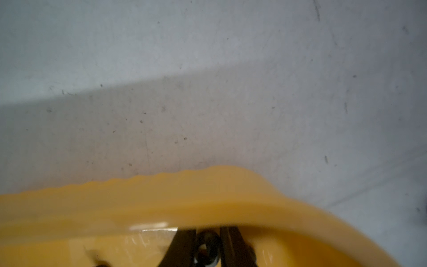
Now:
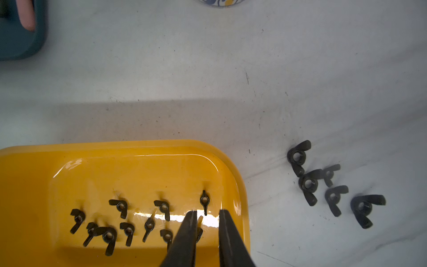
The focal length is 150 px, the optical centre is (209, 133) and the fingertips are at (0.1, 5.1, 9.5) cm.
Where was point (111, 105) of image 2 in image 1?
[54, 101]
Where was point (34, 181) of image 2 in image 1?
out of view
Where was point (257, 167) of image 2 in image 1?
[342, 188]
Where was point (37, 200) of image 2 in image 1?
out of view
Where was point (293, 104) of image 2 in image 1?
[420, 52]
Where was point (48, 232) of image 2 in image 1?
out of view
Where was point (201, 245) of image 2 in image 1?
out of view
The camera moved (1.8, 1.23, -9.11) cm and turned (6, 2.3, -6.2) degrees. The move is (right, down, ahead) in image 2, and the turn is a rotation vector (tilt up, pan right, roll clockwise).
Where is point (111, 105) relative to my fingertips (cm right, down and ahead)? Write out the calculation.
In image 1: (54, 101)
Lens distortion: small
With the camera's turn undone = (54, 101) rotated by (-6, -2.3, 6.2) degrees = (49, 99)
Disparity in x = 49 - 111 = -62 px
Pixels from centre = 49 - 209 = -160 px
Depth = (focal length * move right - pixels from centre * move ahead) / disparity = (150 * 1.8 - (-160) * (-9.11)) / (-62) = (270 - 1457.6) / (-62) = -1187.6 / (-62) = 19.2 cm
Right of the camera ~ -12.6 cm
Down from the camera ~ -3.4 cm
From the fingertips = (right, down, depth) - fingertips = (-12.6, -3.4, 19.2) - (0.1, 5.1, 9.5) = (-12.7, -8.5, 9.7) cm
Between the fingers? no
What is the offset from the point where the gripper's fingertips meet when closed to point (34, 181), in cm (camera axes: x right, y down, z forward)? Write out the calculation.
In image 1: out of view, so can't triangulate
Depth by eye ~ 17.2 cm
Right of the camera ~ -20.2 cm
Down from the camera ~ 5.2 cm
From the fingertips = (right, down, depth) - fingertips = (-20.2, 5.2, 17.2) - (0.1, 5.1, 9.5) = (-20.3, 0.1, 7.7) cm
Between the fingers? no
